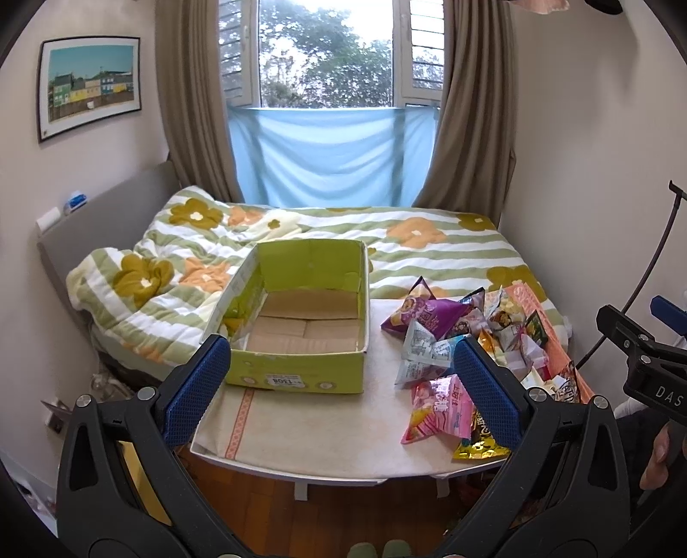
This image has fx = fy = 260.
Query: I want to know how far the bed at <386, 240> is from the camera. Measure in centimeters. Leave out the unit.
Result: 106.0
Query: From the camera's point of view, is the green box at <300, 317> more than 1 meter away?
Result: nope
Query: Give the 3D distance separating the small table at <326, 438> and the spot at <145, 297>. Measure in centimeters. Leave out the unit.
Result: 76.0
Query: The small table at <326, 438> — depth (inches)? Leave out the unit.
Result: 11.9
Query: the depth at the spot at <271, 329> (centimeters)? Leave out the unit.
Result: 46.2
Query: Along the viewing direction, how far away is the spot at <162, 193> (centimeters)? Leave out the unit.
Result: 104.2
